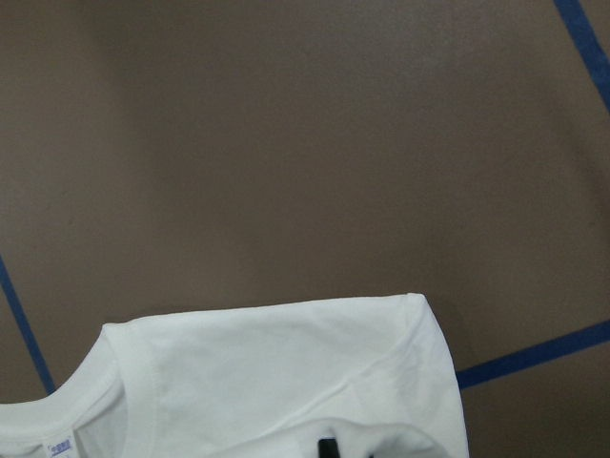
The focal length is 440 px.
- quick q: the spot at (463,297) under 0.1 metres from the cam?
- No.
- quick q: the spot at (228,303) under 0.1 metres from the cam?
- No.
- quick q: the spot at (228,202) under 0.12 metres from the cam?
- No.
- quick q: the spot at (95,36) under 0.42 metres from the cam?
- Yes.
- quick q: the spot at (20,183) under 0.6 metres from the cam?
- Yes.
